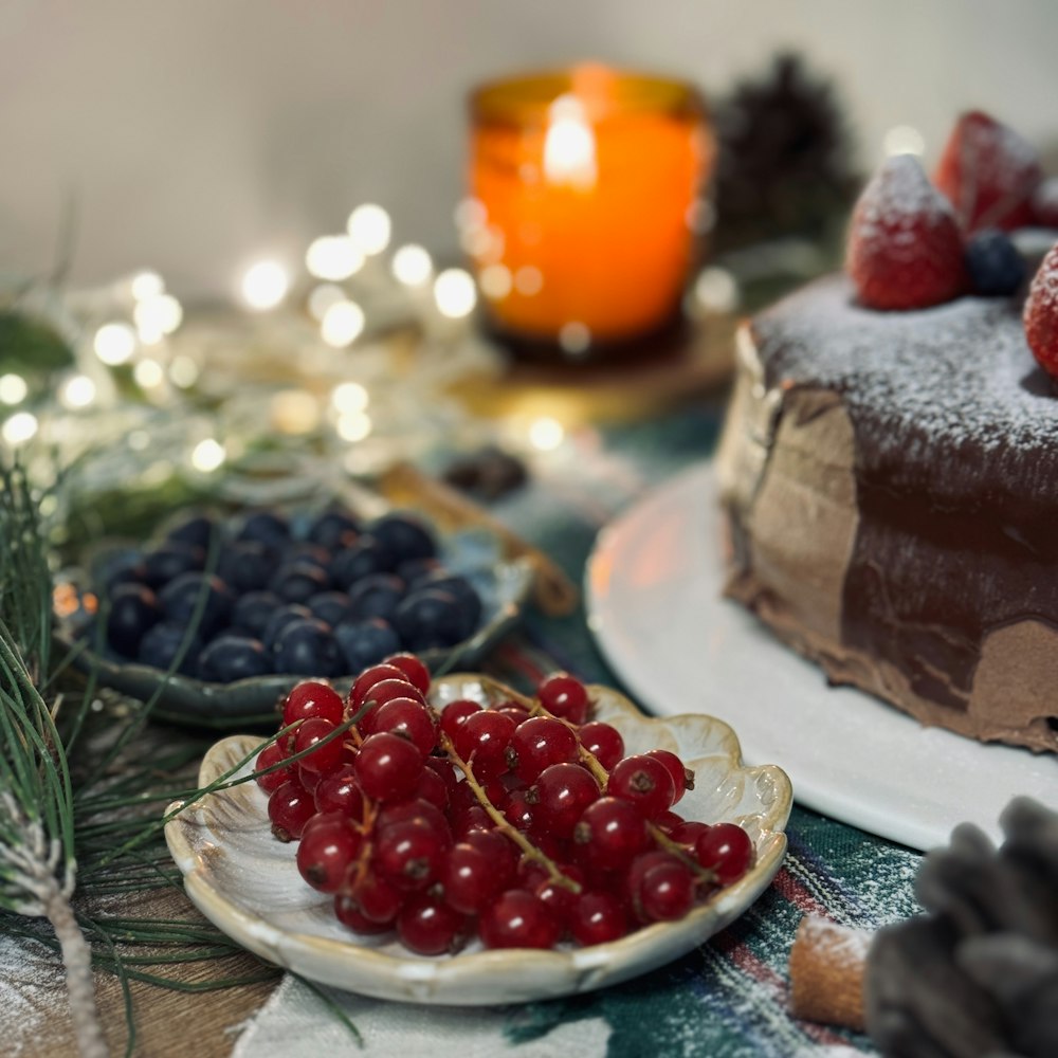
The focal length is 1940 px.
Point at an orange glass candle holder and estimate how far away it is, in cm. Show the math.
Location: (586, 203)
Endpoints: (565, 351), (605, 68)
Size in the image = sqrt((605 - 565)**2 + (351 - 68)**2) = 286 px
Real size ~ 9.1 cm
Depth = focal length * real size / size in the image = 1940 * 9.1 / 286 = 61.7 cm
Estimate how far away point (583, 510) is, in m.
0.562
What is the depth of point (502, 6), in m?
0.740
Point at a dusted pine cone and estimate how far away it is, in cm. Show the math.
Location: (782, 160)
Endpoints: (769, 238), (797, 56)
Size in the image = sqrt((797 - 769)**2 + (238 - 56)**2) = 184 px
Real size ~ 6.7 cm
Depth = focal length * real size / size in the image = 1940 * 6.7 / 184 = 70.6 cm
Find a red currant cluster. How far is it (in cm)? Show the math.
Location: (486, 815)
Endpoints: (257, 768), (744, 870)
Size in the image = sqrt((744 - 257)**2 + (870 - 768)**2) = 498 px
Real size ~ 9.2 cm
Depth = focal length * real size / size in the image = 1940 * 9.2 / 498 = 35.8 cm
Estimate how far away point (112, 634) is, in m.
0.451
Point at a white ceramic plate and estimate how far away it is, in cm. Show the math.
Location: (470, 976)
Endpoints: (195, 904), (783, 840)
Size in the image = sqrt((783 - 195)**2 + (904 - 840)**2) = 591 px
Real size ~ 10.9 cm
Depth = focal length * real size / size in the image = 1940 * 10.9 / 591 = 35.8 cm
